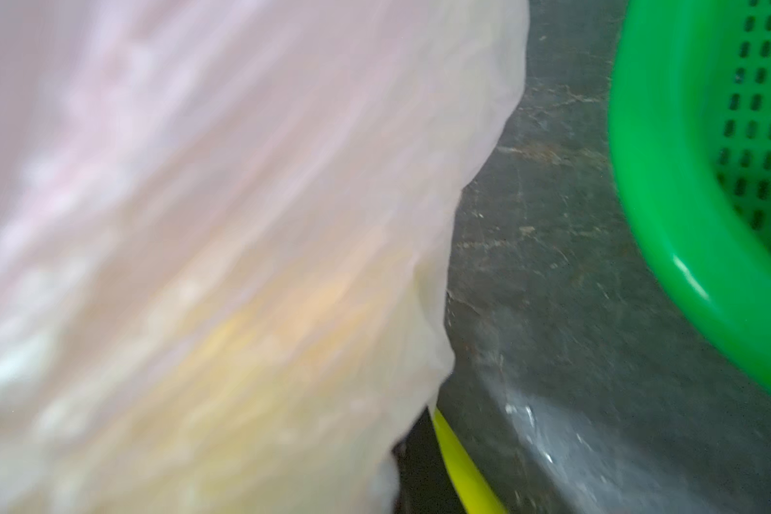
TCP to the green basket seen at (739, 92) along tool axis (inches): 3.5
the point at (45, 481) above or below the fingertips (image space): below
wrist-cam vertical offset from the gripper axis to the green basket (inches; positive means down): -2.7
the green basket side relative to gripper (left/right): right
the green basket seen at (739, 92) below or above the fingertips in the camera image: above
